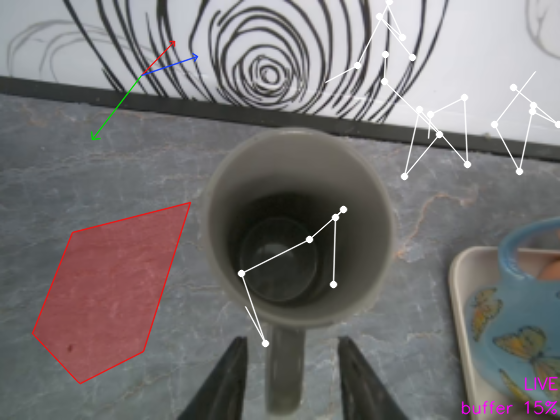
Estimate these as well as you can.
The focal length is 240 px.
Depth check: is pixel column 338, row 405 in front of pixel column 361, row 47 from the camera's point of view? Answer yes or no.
yes
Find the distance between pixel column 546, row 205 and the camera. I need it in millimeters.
247 millimetres
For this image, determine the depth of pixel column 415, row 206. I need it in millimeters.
232 millimetres
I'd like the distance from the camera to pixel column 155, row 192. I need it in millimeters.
212 millimetres
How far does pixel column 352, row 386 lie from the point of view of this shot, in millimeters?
70 millimetres
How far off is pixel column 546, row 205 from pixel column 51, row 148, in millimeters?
501 millimetres
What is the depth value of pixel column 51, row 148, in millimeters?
216 millimetres
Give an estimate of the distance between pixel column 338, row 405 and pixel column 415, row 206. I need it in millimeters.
180 millimetres
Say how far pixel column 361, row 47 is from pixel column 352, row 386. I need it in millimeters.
247 millimetres
